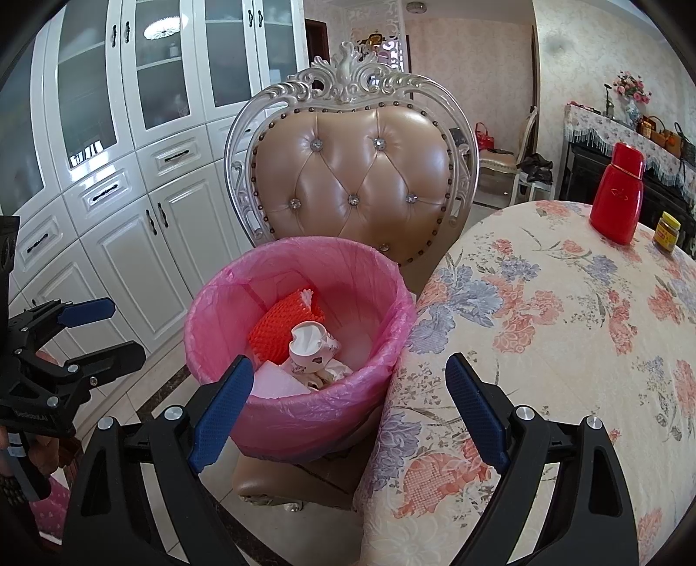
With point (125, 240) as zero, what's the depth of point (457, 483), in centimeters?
-70.8
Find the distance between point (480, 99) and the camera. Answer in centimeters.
271.2
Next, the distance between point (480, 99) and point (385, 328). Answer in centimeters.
404.9
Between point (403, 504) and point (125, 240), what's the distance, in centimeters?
129.5
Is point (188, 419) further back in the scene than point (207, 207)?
no
